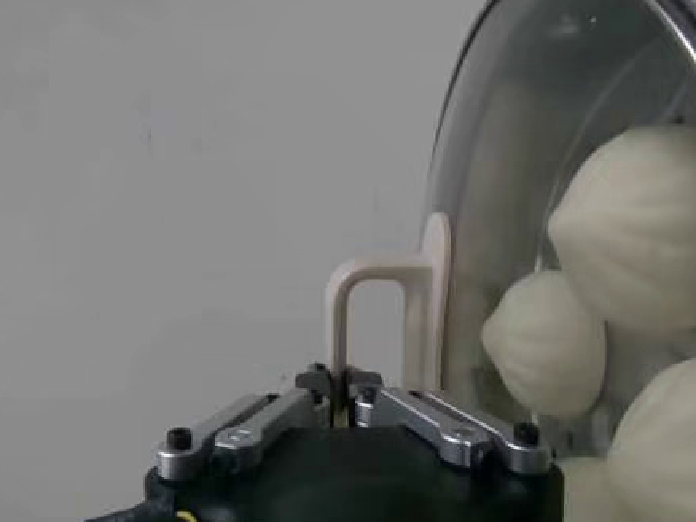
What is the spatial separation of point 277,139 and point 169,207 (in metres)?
0.123

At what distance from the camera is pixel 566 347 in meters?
0.261

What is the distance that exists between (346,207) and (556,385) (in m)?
0.282

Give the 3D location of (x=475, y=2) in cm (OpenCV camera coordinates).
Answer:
(11.9, -24.3, 49.6)

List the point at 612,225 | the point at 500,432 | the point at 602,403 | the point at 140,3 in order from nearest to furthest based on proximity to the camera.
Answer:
the point at 500,432, the point at 612,225, the point at 602,403, the point at 140,3

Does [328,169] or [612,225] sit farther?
[328,169]

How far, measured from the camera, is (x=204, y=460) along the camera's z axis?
148mm

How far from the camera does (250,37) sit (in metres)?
0.484

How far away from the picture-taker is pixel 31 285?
1.606 feet

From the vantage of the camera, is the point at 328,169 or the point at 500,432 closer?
the point at 500,432

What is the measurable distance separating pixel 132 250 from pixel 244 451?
394mm

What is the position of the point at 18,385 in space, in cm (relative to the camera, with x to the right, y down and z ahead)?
(-32.9, 12.5, 49.6)

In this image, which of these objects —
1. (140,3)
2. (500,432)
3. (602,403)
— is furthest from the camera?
(140,3)

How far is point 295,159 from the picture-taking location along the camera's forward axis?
0.495m

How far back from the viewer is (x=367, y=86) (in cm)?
49.5

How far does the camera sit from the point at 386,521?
0.395 ft

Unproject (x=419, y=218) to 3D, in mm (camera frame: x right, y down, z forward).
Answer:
(67, -40, 508)

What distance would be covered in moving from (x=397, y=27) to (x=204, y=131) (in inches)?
8.12

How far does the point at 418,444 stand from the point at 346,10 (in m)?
0.436

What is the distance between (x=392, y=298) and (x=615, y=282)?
0.324 meters

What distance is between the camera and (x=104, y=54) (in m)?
0.476

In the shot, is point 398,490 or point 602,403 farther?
point 602,403

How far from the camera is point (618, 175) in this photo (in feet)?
0.622
